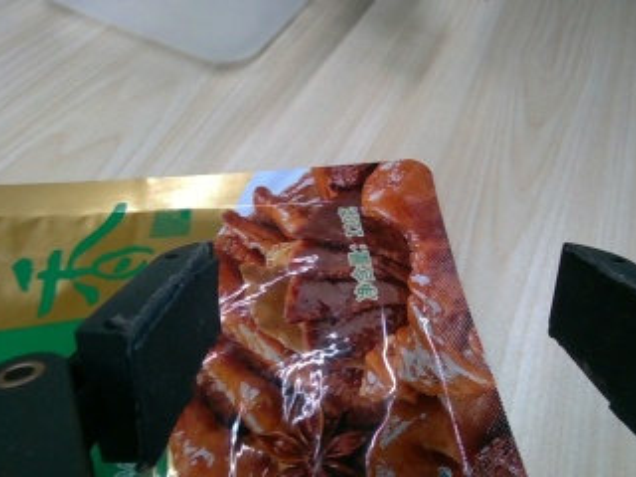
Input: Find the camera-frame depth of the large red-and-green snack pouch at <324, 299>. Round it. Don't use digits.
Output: Fourteen centimetres
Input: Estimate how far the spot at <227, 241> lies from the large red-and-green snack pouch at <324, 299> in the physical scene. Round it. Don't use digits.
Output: Four centimetres
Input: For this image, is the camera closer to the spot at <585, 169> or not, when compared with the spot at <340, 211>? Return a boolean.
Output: False
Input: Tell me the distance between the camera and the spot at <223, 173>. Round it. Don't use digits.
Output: Eighteen centimetres
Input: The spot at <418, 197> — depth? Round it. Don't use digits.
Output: Seventeen centimetres
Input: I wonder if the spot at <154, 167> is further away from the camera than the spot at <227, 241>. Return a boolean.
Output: True
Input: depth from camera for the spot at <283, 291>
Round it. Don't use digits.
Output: Fourteen centimetres
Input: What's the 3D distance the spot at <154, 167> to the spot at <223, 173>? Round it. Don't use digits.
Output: Three centimetres
